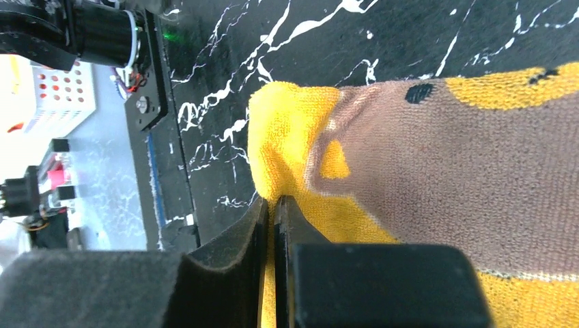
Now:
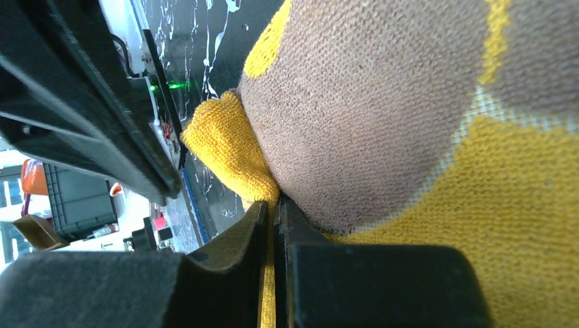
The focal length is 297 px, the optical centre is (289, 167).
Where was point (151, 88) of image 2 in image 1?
[135, 29]
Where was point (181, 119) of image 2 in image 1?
[177, 79]
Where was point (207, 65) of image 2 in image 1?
[267, 44]
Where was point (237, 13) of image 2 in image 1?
[358, 15]
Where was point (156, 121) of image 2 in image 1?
[128, 69]
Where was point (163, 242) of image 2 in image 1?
[60, 202]
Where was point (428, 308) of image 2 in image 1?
on the gripper
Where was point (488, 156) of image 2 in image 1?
out of view
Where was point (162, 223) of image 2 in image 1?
[61, 179]
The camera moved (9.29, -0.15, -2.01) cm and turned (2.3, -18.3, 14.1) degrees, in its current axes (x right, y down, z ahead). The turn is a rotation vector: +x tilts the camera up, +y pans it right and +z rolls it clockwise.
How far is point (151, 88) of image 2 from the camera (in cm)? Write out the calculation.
Match in image 1: (135, 29)
Lens distortion: small
Without the rotation = (135, 29) rotated by (-2.3, 18.3, -14.1) degrees = (219, 83)
Disparity in x = 219 - 151 = 68 px
Pixels from centre = 219 - 289 = -70 px
Depth = (focal length * move right - pixels from centre * move ahead) / disparity = (297 * 9.29 - (-70) * (-2.01)) / 68 = (2759.13 - 140.7) / 68 = 2618.43 / 68 = 38.5 cm
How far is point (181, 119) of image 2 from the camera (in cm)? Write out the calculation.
Match in image 1: (177, 79)
Lens distortion: small
Without the rotation = (177, 79) rotated by (-2.3, 18.3, -14.1) degrees = (262, 114)
Disparity in x = 262 - 181 = 81 px
Pixels from centre = 262 - 289 = -27 px
Depth = (focal length * move right - pixels from centre * move ahead) / disparity = (297 * 9.29 - (-27) * (-2.01)) / 81 = (2759.13 - 54.27) / 81 = 2704.86 / 81 = 33.4 cm
